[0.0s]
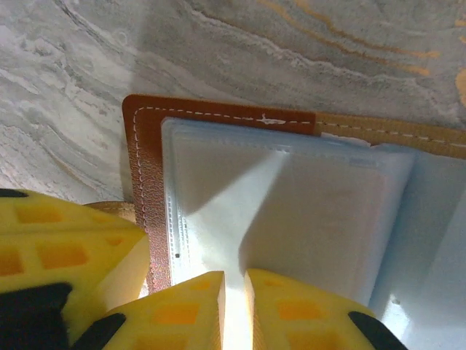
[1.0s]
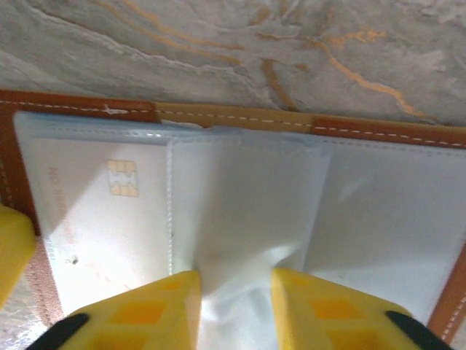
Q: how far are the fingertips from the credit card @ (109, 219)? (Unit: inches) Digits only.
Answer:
1.9
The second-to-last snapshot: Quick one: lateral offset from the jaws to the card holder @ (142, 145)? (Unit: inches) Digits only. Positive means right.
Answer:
-1.2
